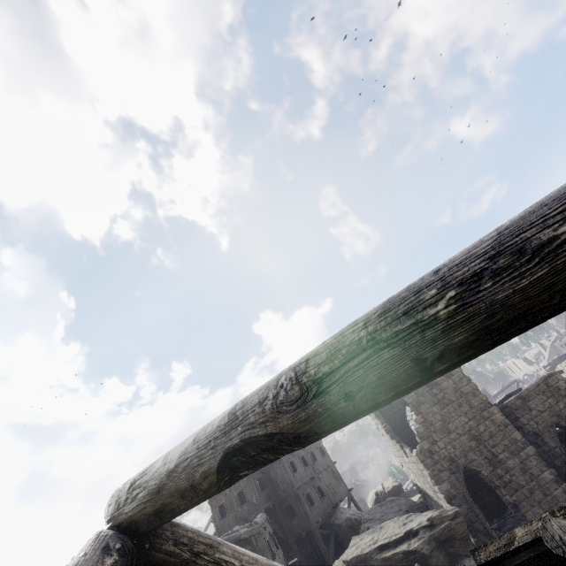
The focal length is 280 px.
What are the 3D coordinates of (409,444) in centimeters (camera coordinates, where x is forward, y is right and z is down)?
(2206, 982, 1258)

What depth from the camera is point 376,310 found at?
4.95 ft

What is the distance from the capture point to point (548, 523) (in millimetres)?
2607

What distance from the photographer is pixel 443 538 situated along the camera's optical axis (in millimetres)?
13867

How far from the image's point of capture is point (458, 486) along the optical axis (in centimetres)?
1603

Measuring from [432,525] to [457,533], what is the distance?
112 centimetres

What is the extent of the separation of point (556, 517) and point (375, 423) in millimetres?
22975

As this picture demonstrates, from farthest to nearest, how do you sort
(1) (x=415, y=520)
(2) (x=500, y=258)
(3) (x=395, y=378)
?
1. (1) (x=415, y=520)
2. (3) (x=395, y=378)
3. (2) (x=500, y=258)

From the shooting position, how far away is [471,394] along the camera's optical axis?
18391 mm

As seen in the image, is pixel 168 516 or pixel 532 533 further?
pixel 532 533

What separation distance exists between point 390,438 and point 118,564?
2272 cm

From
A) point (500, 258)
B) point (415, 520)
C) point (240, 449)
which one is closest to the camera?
point (500, 258)

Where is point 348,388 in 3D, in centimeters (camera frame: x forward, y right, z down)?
(144, 34, 54)

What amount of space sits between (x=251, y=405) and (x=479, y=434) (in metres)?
21.3

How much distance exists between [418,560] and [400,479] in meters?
42.7

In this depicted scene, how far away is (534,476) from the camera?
1583 cm

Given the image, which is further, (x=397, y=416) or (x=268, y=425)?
(x=397, y=416)

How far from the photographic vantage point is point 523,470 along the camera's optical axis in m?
16.0

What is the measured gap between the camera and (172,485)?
193 cm

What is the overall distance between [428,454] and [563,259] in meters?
20.5

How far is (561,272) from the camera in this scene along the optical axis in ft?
3.63

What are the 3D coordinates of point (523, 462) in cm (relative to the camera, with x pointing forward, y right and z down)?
(1620, 1375, 1030)

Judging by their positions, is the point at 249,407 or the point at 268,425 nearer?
the point at 268,425
